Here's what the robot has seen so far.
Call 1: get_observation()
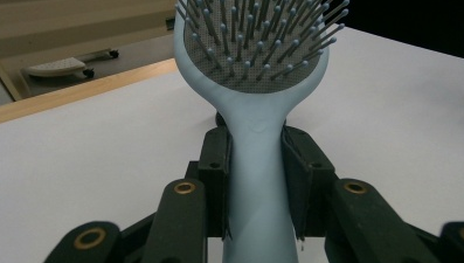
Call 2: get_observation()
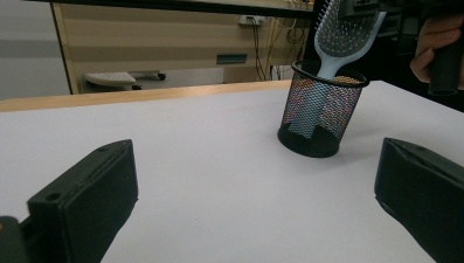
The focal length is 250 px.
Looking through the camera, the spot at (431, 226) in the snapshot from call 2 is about 7 cm away.
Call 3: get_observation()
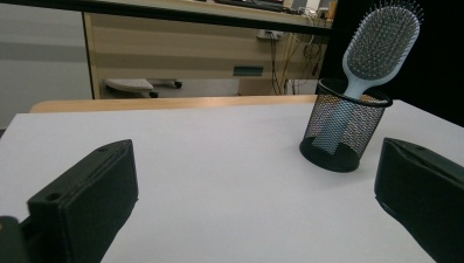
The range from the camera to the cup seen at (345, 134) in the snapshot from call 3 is 30 cm.
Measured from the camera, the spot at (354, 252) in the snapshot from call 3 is 22 cm away.
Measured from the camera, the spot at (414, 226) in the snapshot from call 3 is 8 cm away.
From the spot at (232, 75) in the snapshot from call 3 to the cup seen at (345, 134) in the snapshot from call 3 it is 136 cm.
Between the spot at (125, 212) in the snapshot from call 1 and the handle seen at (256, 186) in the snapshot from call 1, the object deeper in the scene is the spot at (125, 212) in the snapshot from call 1.
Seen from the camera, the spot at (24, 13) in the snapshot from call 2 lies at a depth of 101 cm.
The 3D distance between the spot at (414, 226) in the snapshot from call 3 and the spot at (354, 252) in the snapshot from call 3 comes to 17 cm.
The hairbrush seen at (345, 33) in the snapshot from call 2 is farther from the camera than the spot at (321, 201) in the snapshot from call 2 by 6 cm.
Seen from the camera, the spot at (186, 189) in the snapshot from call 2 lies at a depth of 24 cm.
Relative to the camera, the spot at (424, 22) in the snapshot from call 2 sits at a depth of 28 cm.
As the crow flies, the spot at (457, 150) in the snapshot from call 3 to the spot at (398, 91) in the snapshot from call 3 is 68 cm.
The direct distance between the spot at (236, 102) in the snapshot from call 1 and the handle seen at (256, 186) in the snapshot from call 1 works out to 3 cm.
